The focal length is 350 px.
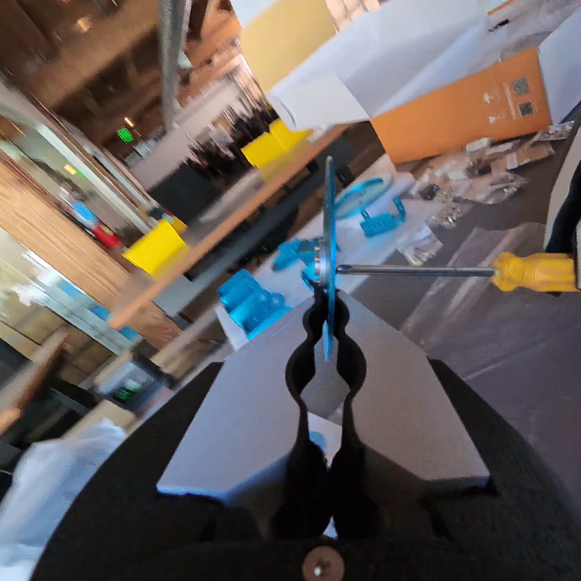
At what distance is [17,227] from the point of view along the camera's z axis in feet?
7.433

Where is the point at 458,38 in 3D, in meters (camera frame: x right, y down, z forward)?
(0.331, -0.480, 0.691)

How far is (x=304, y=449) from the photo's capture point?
0.070 m

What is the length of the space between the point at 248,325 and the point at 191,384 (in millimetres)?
378

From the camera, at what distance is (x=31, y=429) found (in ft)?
4.715

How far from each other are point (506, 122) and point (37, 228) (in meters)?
2.547

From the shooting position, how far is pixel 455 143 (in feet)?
1.633

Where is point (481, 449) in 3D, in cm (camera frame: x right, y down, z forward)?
(3.9, 3.3, 6.4)

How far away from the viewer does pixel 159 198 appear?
7.115 feet

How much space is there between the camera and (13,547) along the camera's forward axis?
0.354 metres

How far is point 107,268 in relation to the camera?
2441 millimetres

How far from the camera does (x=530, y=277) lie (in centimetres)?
14.7

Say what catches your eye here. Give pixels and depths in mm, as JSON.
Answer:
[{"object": "orange-and-white box", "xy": [463, 103], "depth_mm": 449}, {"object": "round blue metal disc", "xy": [329, 237], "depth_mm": 118}, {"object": "screwdriver", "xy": [543, 271], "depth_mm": 145}]

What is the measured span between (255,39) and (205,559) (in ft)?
4.582

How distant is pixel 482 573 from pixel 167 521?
0.050 m
